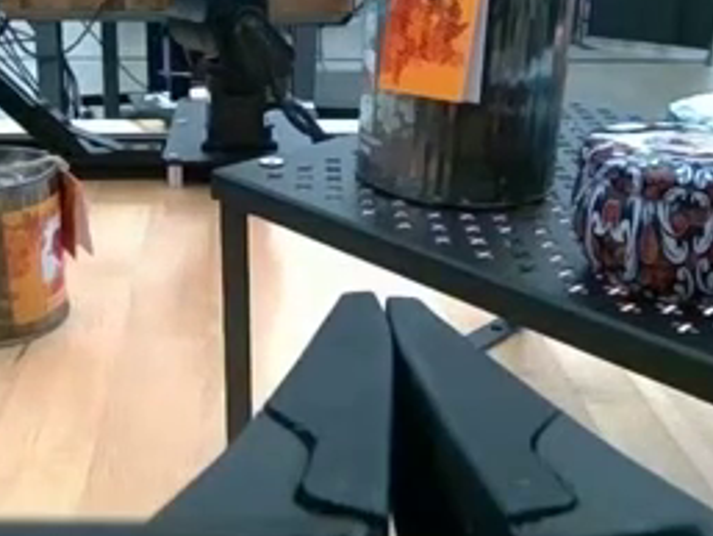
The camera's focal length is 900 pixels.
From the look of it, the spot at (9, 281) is 48.6 cm from the camera.
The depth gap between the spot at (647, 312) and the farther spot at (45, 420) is 16.2 cm.
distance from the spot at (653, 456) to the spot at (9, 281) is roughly 34.0 cm
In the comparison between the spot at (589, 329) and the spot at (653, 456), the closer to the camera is the spot at (589, 329).
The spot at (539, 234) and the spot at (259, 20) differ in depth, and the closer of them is the spot at (539, 234).
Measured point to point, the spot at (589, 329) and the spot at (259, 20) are 49.8 cm apart.
